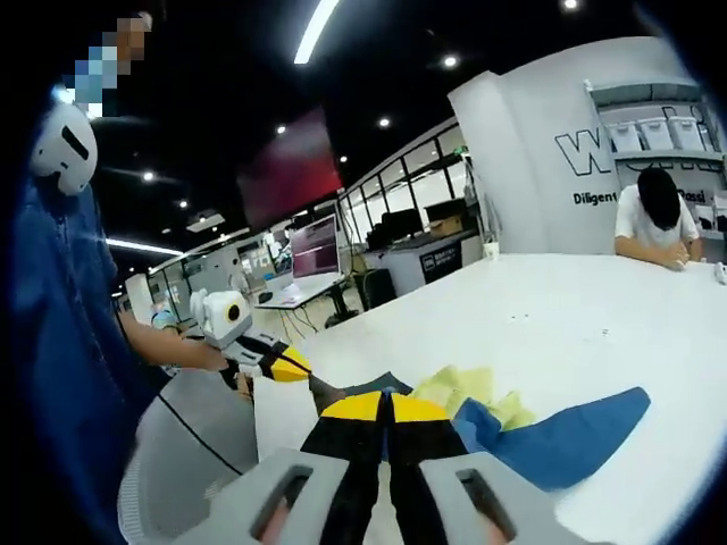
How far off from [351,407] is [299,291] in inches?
34.04

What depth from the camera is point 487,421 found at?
215 mm

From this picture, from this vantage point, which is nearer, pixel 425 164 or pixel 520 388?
pixel 520 388

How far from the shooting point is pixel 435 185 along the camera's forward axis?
4.27 m

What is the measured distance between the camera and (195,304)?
26.2cm

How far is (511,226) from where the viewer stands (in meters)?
2.44

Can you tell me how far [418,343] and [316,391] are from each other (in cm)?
31.6

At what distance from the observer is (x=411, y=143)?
424.9 centimetres

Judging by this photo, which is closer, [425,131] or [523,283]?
[523,283]

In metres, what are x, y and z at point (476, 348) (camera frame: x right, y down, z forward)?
(0.202, 0.130, 0.445)

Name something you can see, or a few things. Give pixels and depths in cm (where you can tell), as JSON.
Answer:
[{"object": "garment", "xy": [568, 437]}, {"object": "table", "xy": [545, 319], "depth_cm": 43.9}]

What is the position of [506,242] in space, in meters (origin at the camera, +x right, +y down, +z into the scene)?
(1.555, -0.498, 2.569)

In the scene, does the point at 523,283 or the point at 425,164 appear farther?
the point at 425,164

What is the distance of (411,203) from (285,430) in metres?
5.12

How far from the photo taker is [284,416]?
383 millimetres

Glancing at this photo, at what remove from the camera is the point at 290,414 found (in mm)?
383

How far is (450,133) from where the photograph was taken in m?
3.48

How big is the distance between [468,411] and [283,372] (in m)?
0.23
